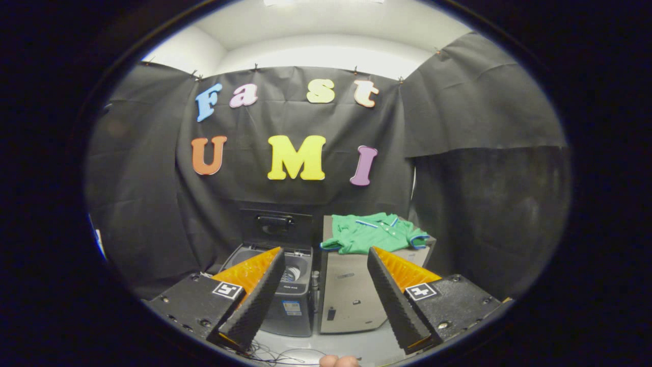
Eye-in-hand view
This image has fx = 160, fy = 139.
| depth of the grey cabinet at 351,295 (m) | 0.48 |
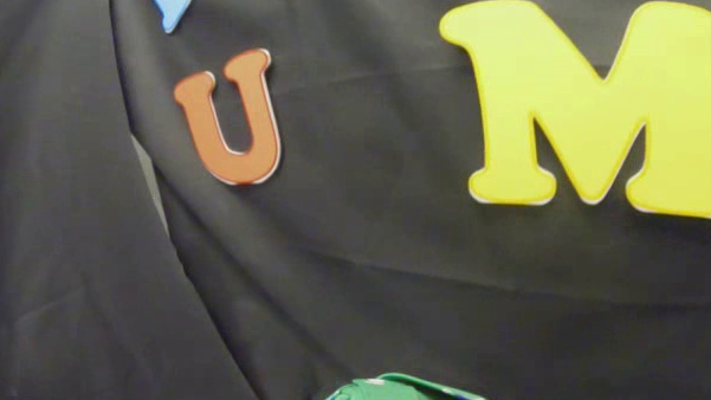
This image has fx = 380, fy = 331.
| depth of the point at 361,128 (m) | 0.56 |
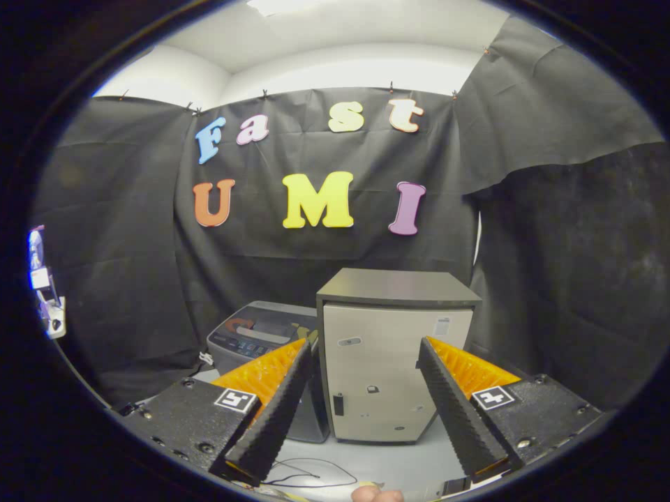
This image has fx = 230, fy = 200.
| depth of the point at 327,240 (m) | 1.12 |
